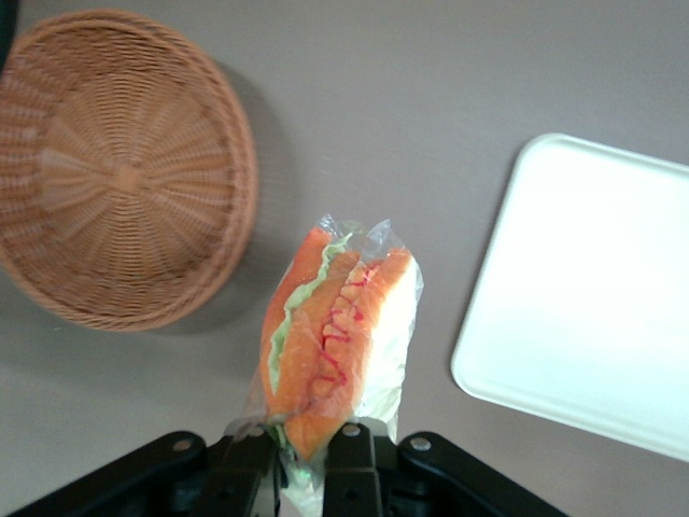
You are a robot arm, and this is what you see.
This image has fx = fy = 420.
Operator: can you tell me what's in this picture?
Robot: a black gripper is at a plastic-wrapped hot dog style sandwich on a gray surface, with a round wicker basket on the left and a white tray on the right.
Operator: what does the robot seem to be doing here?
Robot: it seems to be picking up or moving a wrapped hot dog sandwich with its gripper.
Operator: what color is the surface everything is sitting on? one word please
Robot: gray
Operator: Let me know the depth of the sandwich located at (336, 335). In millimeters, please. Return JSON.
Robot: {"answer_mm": 146}
